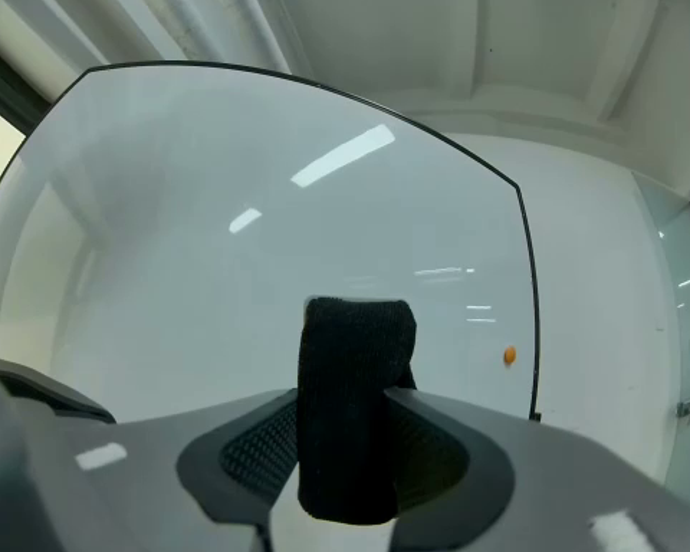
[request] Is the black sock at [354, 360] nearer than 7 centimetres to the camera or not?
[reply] No
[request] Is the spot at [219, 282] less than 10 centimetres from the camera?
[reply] No
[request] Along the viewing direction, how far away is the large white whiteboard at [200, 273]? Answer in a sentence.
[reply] The z-distance from the camera to the large white whiteboard at [200, 273] is 21.8 centimetres.
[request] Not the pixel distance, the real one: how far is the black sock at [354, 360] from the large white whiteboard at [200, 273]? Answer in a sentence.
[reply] Going straight from the black sock at [354, 360] to the large white whiteboard at [200, 273] covers 20.9 centimetres.
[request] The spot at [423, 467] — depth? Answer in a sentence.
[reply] Relative to the camera, the spot at [423, 467] sits at a depth of 6.4 centimetres.
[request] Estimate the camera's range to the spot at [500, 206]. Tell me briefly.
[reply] The scene depth at the spot at [500, 206] is 46.8 centimetres.
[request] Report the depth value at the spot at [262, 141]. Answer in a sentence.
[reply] In this image, the depth of the spot at [262, 141] is roughly 29.3 centimetres.
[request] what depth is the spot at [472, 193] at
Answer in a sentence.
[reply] In camera coordinates, the spot at [472, 193] has a depth of 43.4 centimetres.
